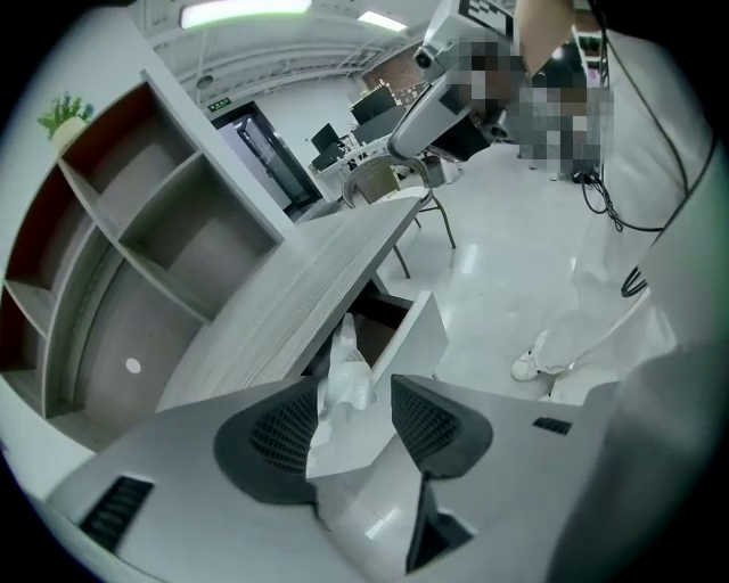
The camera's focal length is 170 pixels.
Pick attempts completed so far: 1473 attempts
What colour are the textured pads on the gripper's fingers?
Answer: Black
Which is nearest the camera out of the spot at column 328, row 295 and the spot at pixel column 308, row 285?
Answer: spot at column 328, row 295
how much further back is the spot at column 327, row 264 compared to the drawer at pixel column 419, row 331
Answer in millimeters. Just the number.
Answer: 28
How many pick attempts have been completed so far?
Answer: 1473 attempts have been completed so far.
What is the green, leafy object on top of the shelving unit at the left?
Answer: A potted plant
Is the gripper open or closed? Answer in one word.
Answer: Open
The spot at column 320, row 343 and the spot at column 404, row 323: which one is nearer to the camera?
Answer: spot at column 320, row 343
